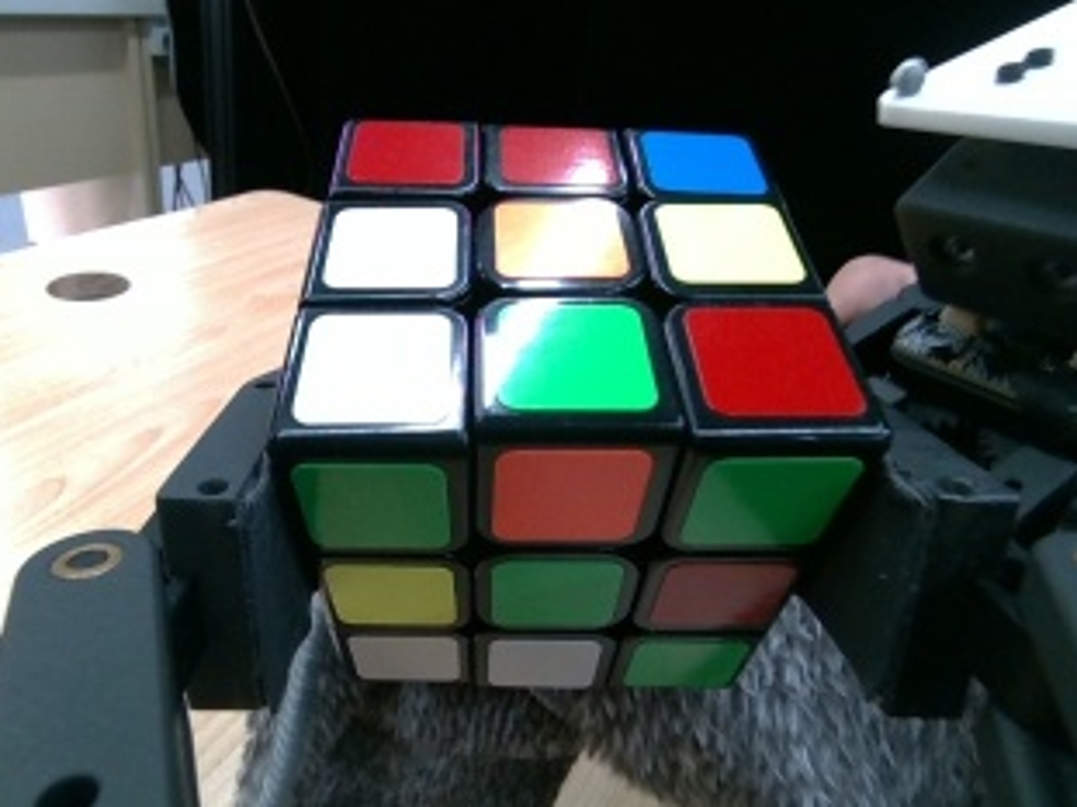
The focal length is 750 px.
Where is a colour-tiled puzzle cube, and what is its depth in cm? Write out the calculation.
Location: (576, 445)
Edges: (283, 396), (882, 420)
Span in pixels = sqrt((882 - 283)**2 + (420 - 396)**2) = 599 px
Real span ~ 6.0 cm
Depth = focal length * real span / span in pixels = 750 * 6.0 / 599 = 7.5 cm
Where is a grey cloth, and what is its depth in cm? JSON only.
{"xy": [777, 746], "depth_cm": 12.6}
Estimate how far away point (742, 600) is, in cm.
9.3
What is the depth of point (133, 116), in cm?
169.3
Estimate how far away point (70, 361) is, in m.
0.39
